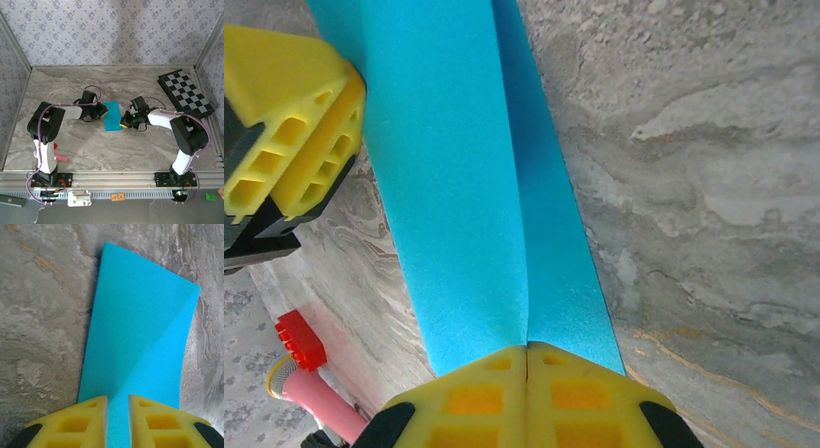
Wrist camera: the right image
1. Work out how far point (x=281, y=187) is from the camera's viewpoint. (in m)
The depth is 0.141 m.
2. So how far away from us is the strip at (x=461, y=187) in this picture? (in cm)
The depth is 12.0 cm.
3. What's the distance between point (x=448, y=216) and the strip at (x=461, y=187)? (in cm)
About 1.6 cm apart.
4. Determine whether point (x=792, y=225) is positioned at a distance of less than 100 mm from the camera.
Yes
